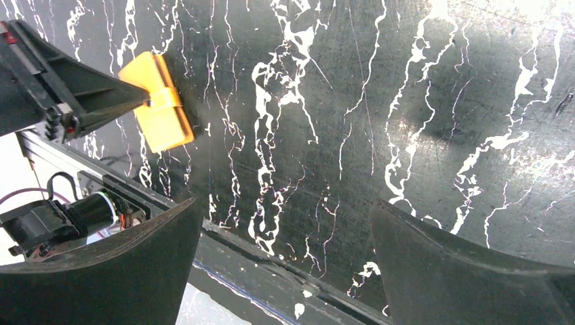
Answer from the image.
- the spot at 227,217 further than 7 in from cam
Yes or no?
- yes
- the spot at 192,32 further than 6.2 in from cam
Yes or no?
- yes
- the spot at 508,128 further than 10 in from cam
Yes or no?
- no
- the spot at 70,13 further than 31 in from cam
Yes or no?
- no
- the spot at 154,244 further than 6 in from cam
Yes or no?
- no
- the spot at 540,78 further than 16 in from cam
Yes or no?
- no
